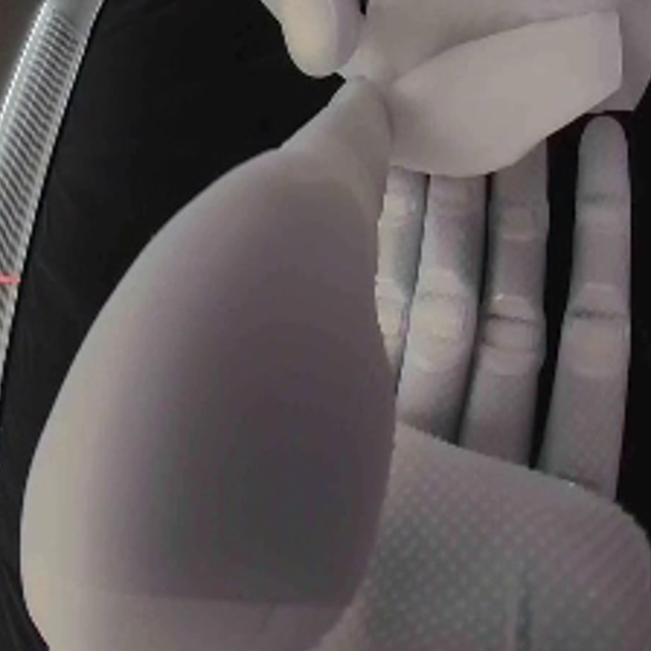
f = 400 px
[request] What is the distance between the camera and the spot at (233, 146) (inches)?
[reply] 31.1 in
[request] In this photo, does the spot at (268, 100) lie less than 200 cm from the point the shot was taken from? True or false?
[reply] True
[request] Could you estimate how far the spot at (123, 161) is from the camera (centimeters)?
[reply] 94.5 cm
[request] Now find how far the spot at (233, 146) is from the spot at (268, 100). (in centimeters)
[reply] 11.1 cm
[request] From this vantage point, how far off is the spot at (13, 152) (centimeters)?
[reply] 98.3 cm
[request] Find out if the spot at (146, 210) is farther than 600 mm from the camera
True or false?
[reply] True
